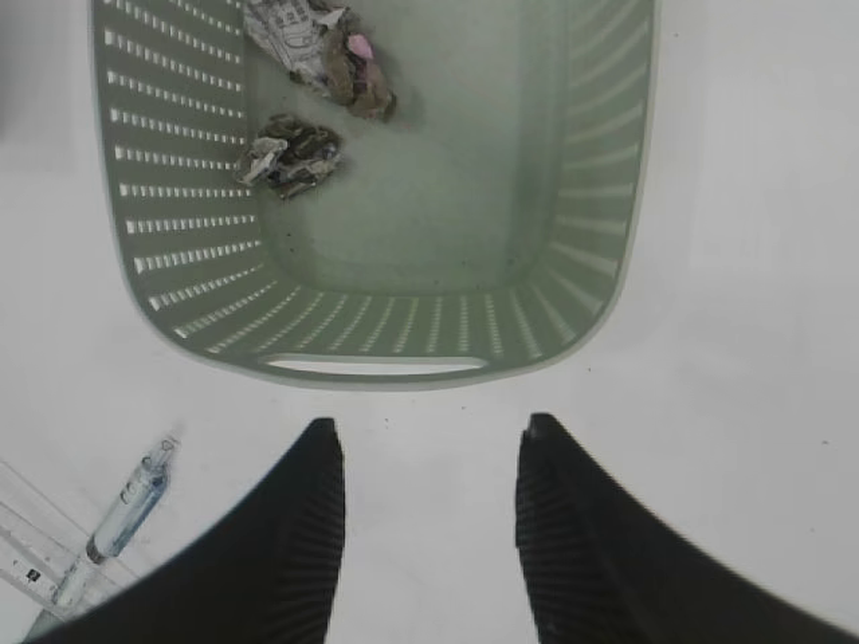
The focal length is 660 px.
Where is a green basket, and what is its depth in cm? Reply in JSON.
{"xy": [461, 255], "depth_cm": 27.7}
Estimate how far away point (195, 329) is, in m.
0.207
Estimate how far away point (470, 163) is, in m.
0.273
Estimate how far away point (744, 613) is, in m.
0.063
